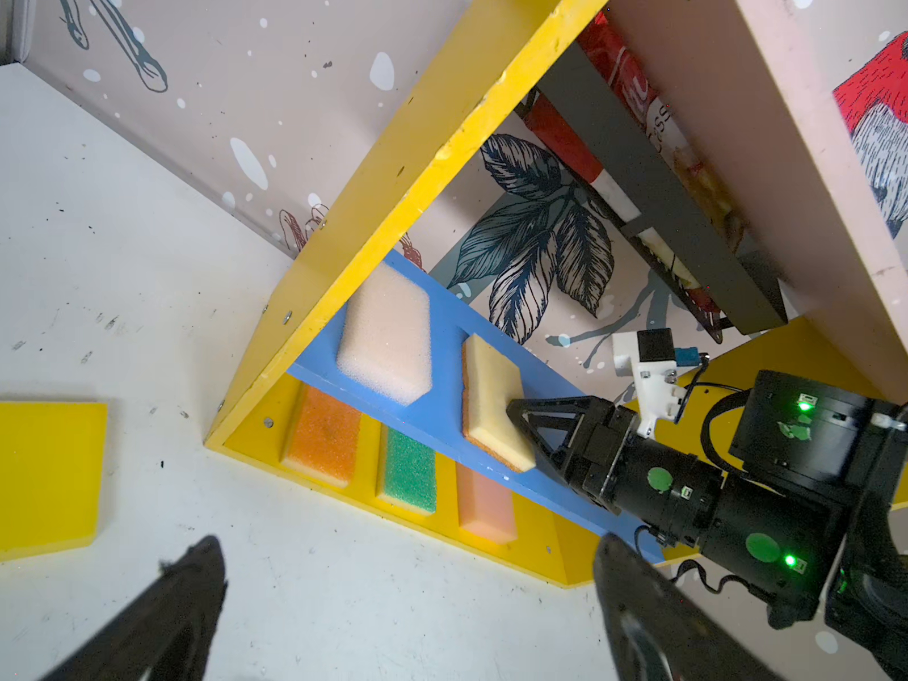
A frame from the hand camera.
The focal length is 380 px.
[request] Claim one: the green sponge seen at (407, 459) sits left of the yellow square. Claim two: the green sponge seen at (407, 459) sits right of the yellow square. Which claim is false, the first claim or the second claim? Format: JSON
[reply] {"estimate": "the first claim"}
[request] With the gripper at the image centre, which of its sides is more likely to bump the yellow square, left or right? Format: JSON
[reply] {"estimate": "left"}
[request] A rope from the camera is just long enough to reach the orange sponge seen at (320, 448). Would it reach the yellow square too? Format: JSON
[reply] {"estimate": "yes"}
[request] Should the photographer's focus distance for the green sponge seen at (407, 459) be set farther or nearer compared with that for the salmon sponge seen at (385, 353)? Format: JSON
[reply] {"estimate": "farther"}
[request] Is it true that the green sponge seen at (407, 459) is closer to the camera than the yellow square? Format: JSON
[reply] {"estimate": "no"}
